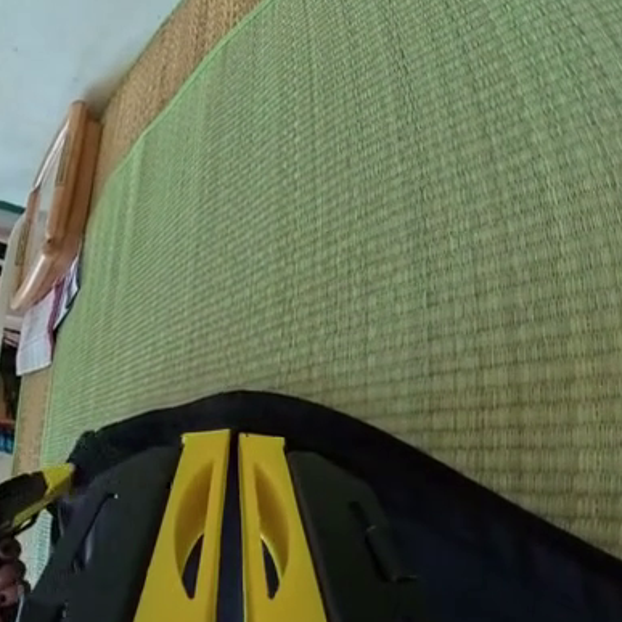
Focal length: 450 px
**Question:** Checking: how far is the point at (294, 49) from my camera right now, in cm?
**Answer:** ~37.0 cm

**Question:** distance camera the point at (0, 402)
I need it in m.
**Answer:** ~2.129 m

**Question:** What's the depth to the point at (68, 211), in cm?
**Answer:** ~74.8 cm

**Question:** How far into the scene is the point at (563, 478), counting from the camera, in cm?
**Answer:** ~14.3 cm

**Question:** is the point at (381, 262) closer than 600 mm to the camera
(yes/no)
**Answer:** yes

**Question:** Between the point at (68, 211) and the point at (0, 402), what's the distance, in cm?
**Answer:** ~201.9 cm

